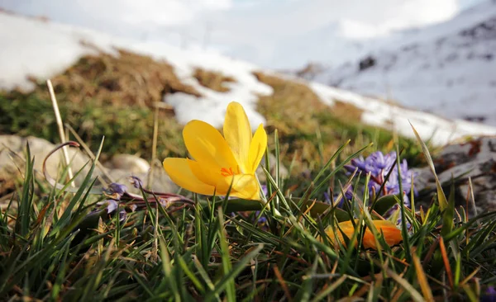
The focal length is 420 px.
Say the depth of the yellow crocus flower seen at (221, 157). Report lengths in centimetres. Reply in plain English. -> Somewhere near 21.5 centimetres.
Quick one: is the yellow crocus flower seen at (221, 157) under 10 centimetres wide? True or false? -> true
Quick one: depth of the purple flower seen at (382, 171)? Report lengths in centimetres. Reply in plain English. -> 26.2 centimetres from the camera.
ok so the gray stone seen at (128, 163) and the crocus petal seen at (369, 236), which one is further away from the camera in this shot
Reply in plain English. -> The gray stone, it's more distant.
